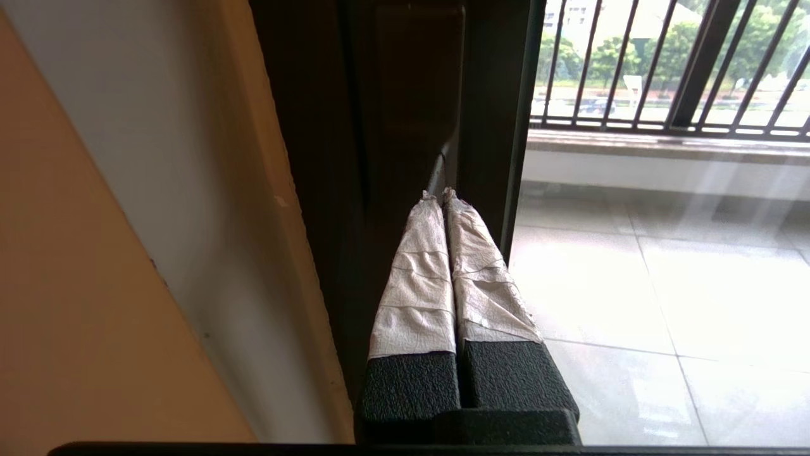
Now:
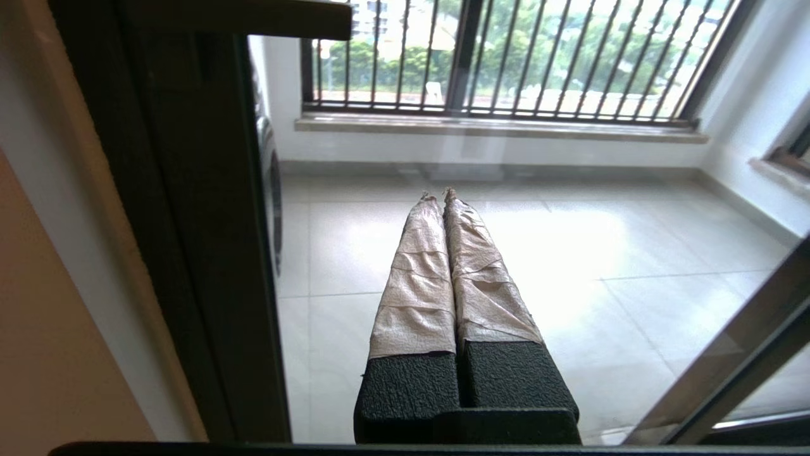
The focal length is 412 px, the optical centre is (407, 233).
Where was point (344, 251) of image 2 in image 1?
[525, 284]
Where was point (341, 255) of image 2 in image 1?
[521, 289]
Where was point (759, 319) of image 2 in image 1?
out of view
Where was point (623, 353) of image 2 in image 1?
out of view
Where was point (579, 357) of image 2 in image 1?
out of view
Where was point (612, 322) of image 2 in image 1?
out of view
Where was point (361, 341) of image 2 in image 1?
hidden
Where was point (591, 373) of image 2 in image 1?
out of view
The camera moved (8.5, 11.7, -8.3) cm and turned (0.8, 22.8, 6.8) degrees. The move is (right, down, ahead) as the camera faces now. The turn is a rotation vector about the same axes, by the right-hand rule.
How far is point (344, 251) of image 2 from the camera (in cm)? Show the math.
Same point in image 1: (525, 284)
Lens distortion: small
With the camera's turn undone = (525, 284) rotated by (-0.8, -22.8, -6.8) degrees = (364, 284)
Parallax in y = 284 − 251 = 33 px
Pixels from centre = 284 − 233 = 51 px
Depth = (focal length × move down − pixels from centre × move ahead) / parallax = (412 × 11.7 − 51 × (-8.3)) / 33 = (4820.4 − (-423.3)) / 33 = 5243.7 / 33 = 158.9 cm
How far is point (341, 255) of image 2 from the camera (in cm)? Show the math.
Same point in image 1: (521, 289)
Lens distortion: small
With the camera's turn undone = (521, 289) rotated by (-0.8, -22.8, -6.8) degrees = (360, 289)
Parallax in y = 289 − 255 = 34 px
Pixels from centre = 289 − 233 = 56 px
Depth = (focal length × move down − pixels from centre × move ahead) / parallax = (412 × 11.7 − 56 × (-8.3)) / 34 = (4820.4 − (-464.8)) / 34 = 5285.2 / 34 = 155.4 cm
